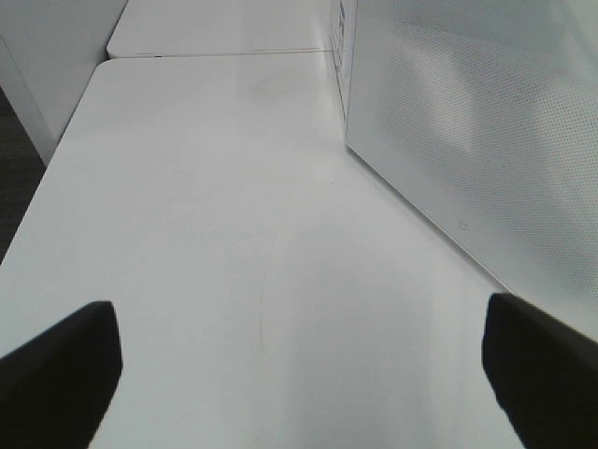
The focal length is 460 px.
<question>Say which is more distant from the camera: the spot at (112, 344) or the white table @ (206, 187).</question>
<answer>That's the white table @ (206, 187).</answer>
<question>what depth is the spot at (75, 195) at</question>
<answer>The spot at (75, 195) sits about 50.7cm away.</answer>
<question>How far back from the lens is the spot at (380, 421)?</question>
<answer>It's 34.0cm away.</answer>
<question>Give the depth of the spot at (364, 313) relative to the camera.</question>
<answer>Maybe 40.1cm.</answer>
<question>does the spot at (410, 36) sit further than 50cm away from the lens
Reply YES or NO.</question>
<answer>NO</answer>
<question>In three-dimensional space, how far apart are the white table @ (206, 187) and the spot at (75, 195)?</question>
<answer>It comes to 14.1cm.</answer>
